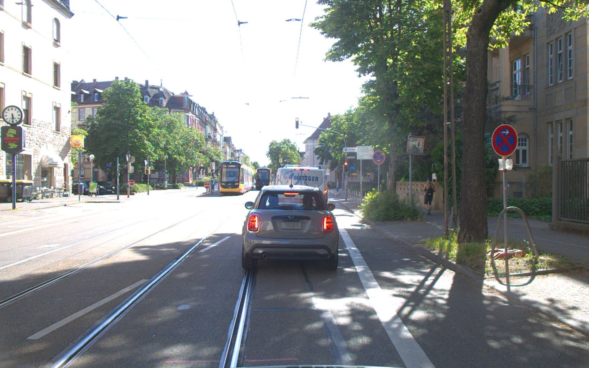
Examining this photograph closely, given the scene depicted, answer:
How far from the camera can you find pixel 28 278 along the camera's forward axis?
7978mm

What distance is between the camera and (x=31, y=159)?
36389 mm

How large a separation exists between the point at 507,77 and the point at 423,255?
19.7 m

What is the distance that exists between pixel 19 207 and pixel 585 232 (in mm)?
27165

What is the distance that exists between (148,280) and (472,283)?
5.21 m

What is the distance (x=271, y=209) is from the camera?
8.46 metres

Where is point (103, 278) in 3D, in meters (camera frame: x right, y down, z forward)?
(-3.06, 1.46, 7.76)

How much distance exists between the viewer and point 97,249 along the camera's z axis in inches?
438

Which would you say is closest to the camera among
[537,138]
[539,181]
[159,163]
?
[539,181]

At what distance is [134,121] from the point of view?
61341mm

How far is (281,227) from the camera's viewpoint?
8364 millimetres

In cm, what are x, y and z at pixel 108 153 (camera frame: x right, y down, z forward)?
(-2316, -318, 6009)

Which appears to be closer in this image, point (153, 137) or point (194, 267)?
point (194, 267)

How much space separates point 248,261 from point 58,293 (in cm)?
300

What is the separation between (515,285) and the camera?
788cm

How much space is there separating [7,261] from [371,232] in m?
10.2

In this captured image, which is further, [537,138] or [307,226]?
[537,138]

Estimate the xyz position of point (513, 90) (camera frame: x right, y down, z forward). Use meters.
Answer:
(13.04, -5.27, 30.19)

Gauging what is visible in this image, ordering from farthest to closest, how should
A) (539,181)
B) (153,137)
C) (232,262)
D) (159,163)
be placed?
(159,163) → (153,137) → (539,181) → (232,262)

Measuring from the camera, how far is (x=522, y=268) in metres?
8.91

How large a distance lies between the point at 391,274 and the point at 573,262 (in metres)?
3.35

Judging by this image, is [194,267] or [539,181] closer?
[194,267]

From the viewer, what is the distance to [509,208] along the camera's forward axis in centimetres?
2140
